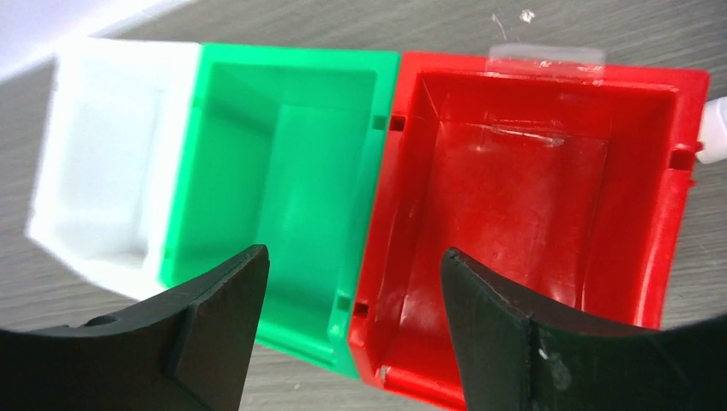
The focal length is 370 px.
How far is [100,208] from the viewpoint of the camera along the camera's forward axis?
28.9cm

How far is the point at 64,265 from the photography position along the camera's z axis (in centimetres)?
35.6

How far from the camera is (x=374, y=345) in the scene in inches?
7.32

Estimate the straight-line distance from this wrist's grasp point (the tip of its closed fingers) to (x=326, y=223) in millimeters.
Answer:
115

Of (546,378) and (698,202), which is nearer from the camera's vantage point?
(546,378)

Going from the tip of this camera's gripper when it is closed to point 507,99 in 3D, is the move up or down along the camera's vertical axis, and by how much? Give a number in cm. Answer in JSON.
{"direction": "up", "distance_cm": 7.2}

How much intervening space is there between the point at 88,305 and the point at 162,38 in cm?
25.6

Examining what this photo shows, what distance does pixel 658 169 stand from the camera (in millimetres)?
143

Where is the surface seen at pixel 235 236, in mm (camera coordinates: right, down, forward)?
(-86, 19, 257)

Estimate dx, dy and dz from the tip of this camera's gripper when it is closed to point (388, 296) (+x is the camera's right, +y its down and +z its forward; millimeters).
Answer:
(19, 28, 46)

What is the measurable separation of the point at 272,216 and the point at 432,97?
0.146 m

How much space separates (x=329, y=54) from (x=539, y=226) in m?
0.152

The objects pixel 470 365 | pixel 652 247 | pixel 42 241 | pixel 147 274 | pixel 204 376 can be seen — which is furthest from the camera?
pixel 42 241

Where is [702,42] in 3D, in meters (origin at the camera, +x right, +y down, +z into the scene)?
(0.187, -0.092, 0.201)

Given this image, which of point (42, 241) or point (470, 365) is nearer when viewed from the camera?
point (470, 365)

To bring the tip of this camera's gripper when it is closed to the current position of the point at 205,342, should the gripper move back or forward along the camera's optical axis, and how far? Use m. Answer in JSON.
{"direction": "back", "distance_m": 0.058}

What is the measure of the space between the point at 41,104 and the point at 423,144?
40.9 cm

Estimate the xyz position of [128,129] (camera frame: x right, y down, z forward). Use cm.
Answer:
(-18.6, -6.5, 29.6)

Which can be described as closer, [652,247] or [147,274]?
[652,247]

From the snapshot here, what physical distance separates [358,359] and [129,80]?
26.1 cm

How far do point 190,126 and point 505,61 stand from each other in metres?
0.168

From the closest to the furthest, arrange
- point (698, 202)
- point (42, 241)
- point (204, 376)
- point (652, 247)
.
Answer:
point (204, 376) < point (652, 247) < point (698, 202) < point (42, 241)

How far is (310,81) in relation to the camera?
8.24 inches

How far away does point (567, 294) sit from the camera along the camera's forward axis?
0.210 metres

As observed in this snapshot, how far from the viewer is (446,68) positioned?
164 millimetres

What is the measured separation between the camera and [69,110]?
0.825 feet

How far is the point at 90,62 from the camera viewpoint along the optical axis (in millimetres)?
247
